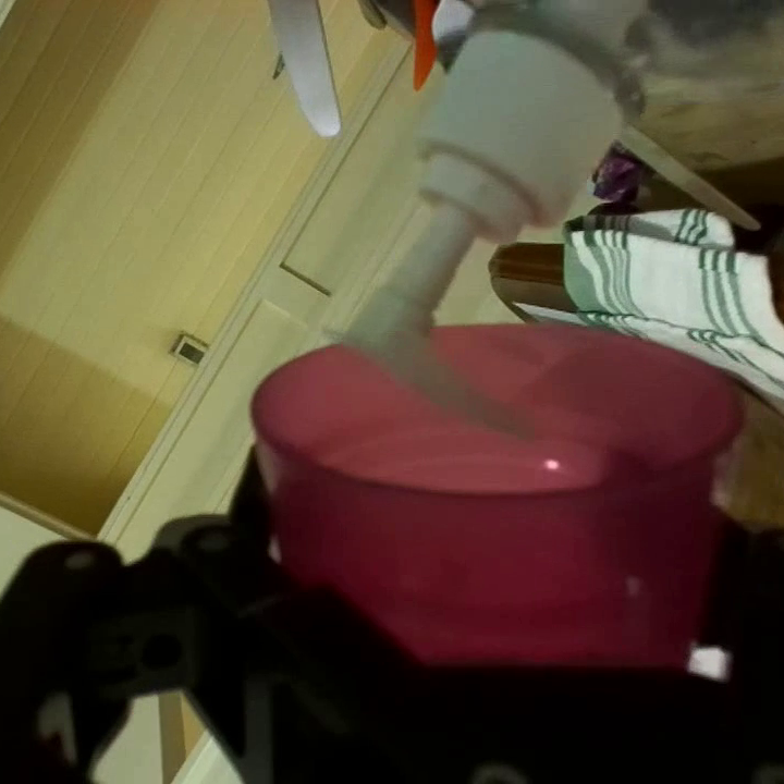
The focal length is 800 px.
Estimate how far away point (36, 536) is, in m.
1.984
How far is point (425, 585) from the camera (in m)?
0.116
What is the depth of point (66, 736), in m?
0.089
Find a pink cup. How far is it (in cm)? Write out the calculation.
Location: (515, 548)
Edge pixels: (268, 489), (709, 497)
Apparent size = sqrt((709 - 268)**2 + (497 - 489)**2) = 441 px
Actual size ~ 6.7 cm
Distance from the camera = focal length * actual size / apparent size = 800 * 6.7 / 441 = 12.2 cm
